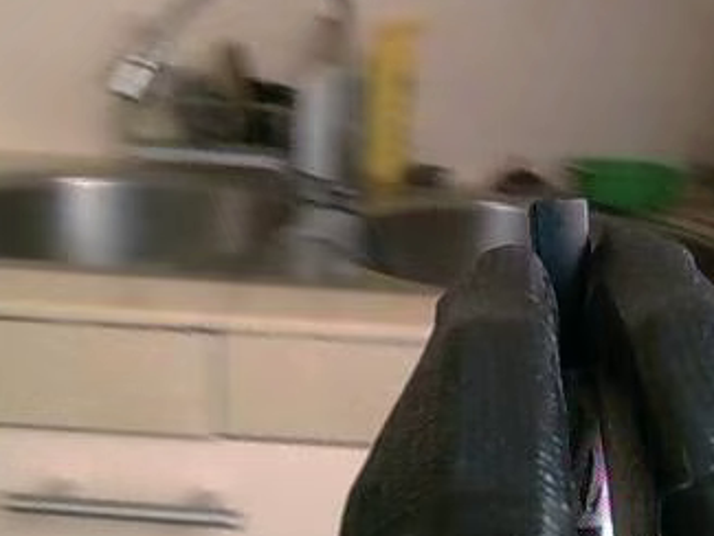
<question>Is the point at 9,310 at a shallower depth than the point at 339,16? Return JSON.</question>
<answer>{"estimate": true}</answer>
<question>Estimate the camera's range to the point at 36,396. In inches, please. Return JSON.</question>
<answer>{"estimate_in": 24.4}</answer>
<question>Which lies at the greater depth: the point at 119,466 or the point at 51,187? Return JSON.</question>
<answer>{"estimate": "point at 51,187"}</answer>
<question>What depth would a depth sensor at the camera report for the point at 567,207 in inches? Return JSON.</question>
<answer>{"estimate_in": 3.8}</answer>
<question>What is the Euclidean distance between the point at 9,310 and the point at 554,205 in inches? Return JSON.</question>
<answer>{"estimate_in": 22.1}</answer>
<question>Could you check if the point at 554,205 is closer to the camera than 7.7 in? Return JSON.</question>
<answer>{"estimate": true}</answer>
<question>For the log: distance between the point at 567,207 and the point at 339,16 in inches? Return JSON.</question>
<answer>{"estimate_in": 40.5}</answer>
